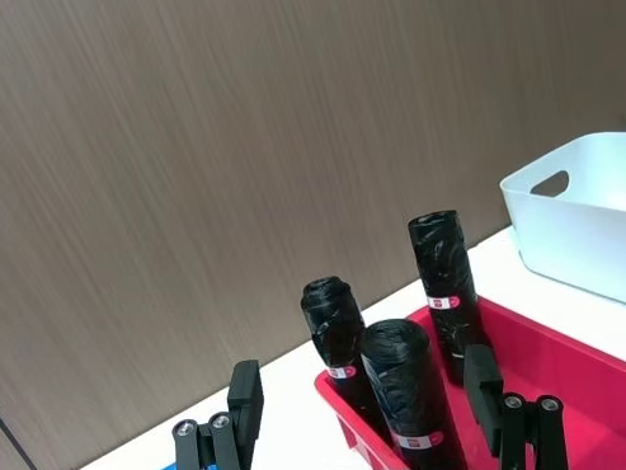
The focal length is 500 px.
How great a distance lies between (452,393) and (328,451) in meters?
0.13

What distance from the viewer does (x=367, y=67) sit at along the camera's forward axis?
585 millimetres

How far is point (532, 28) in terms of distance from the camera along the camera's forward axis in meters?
0.67

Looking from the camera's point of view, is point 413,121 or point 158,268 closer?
point 158,268

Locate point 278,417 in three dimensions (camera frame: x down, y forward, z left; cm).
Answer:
(18.7, 52.9, 3.4)

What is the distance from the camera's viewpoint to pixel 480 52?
0.64m

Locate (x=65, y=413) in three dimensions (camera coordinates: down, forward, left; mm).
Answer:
(183, 540, 254)

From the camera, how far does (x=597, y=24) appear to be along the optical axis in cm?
71.2

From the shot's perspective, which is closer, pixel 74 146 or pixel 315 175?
pixel 74 146

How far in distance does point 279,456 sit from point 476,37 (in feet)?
1.81

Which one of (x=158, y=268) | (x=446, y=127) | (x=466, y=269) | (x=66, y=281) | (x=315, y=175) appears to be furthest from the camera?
(x=446, y=127)

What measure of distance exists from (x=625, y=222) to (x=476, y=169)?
266mm

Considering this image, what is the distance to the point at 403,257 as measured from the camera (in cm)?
66.8

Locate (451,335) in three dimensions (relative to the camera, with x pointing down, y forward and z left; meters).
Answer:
(0.091, 0.451, -0.125)

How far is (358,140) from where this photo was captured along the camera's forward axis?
603 millimetres

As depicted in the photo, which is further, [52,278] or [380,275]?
[380,275]

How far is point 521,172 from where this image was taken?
0.60 meters

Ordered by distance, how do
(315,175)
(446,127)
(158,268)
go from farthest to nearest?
1. (446,127)
2. (315,175)
3. (158,268)

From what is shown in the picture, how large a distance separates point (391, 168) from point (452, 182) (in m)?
0.10

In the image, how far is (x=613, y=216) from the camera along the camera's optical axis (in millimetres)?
444

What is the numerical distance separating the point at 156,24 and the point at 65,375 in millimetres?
365

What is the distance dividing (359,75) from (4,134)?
0.37m

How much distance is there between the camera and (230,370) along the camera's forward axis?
23.76 inches
